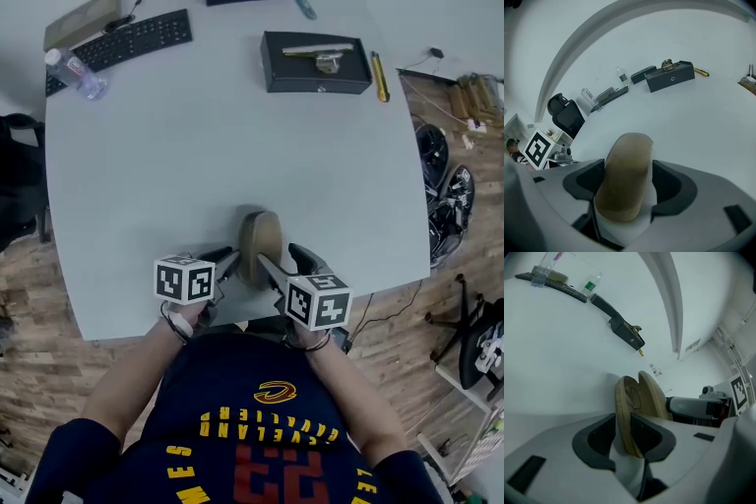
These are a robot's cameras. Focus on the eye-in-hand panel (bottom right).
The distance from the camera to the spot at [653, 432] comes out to 59 mm.
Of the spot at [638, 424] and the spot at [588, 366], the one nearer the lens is the spot at [638, 424].
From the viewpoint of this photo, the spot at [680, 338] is 1272 mm away.
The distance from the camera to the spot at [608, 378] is 151 mm.
